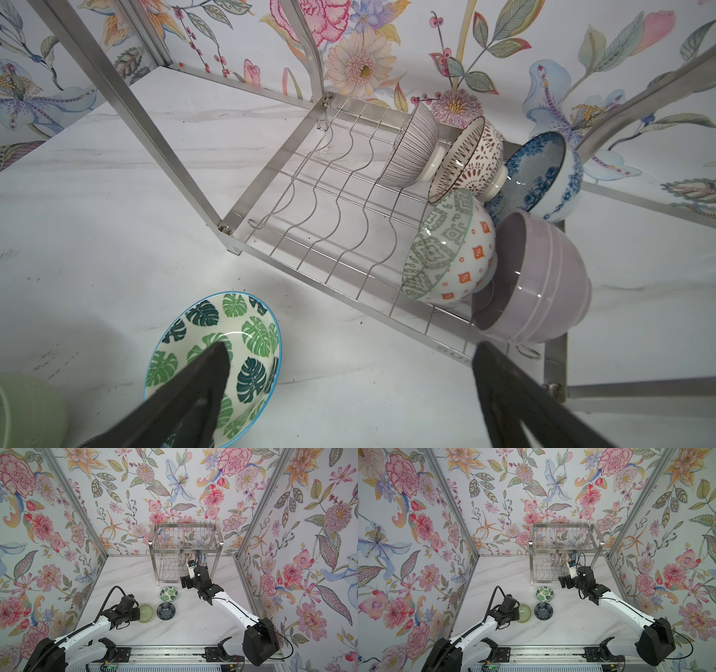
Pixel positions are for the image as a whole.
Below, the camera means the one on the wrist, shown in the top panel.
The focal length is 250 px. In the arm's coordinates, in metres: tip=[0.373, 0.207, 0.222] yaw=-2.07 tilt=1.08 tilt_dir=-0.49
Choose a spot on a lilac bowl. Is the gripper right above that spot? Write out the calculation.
Lilac bowl: pixel (542, 279)
Spot straight below the gripper: (349, 386)
Error right in the image ≈ 0.144 m
Error up in the image ≈ 0.054 m
Image right, in the arm's axes = (cos(yaw), sin(yaw)) = (cos(-2.07), sin(-2.07)) = (-0.479, -0.878)
Image up, in the arm's axes = (-sin(yaw), cos(yaw)) = (0.878, -0.479)
Move = error right × image right + error up × image up = 0.144 × (-0.479, -0.878) + 0.054 × (0.878, -0.479) = (-0.022, -0.152) m
New position = tip + move = (0.373, 0.207) + (-0.022, -0.152) = (0.351, 0.055) m
Length of the move = √((-0.022)² + (-0.152)²) = 0.154 m
Lined up (within 0.02 m)? 0.154 ≥ 0.02, so no
